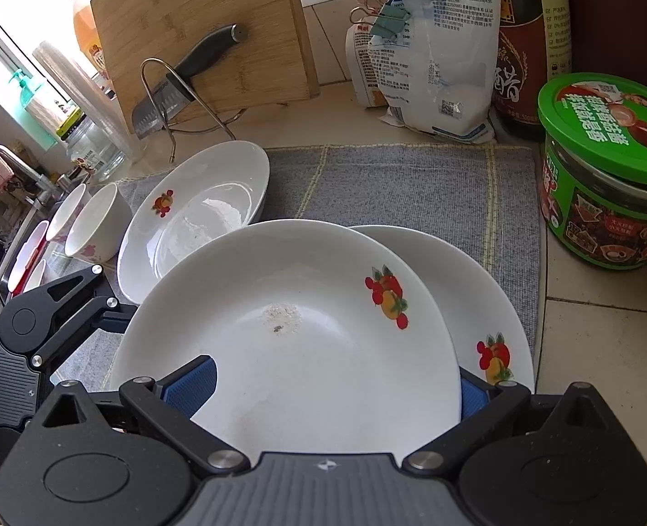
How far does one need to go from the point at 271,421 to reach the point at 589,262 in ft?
0.65

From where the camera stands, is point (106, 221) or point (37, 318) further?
point (106, 221)

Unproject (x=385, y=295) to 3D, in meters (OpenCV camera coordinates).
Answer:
(0.026, 0.013, 0.137)

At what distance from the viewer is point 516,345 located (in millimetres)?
115

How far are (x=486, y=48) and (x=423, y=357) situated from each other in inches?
7.38

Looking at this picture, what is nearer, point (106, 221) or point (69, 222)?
point (106, 221)

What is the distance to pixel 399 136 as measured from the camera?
10.81 inches

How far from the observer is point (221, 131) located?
1.343 feet

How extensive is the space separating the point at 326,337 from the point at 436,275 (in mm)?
58

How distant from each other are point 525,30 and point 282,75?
0.645 feet

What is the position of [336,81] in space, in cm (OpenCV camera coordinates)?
(1.6, -22.2, 37.2)

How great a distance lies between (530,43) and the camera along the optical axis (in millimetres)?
149

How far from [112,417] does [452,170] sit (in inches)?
9.62

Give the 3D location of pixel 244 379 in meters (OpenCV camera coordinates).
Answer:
(-0.040, 0.057, 0.159)

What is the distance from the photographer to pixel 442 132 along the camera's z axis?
0.23 m

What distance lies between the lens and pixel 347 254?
5.89 inches

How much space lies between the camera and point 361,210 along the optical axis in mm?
243

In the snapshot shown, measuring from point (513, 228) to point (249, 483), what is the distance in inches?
7.85

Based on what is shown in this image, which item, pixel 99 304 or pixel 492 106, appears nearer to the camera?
pixel 99 304

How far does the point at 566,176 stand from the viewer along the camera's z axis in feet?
0.44

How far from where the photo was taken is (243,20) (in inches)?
9.40

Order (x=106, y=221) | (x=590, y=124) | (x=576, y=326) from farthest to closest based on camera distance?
(x=106, y=221)
(x=576, y=326)
(x=590, y=124)

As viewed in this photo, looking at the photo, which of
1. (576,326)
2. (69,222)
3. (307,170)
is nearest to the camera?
(576,326)
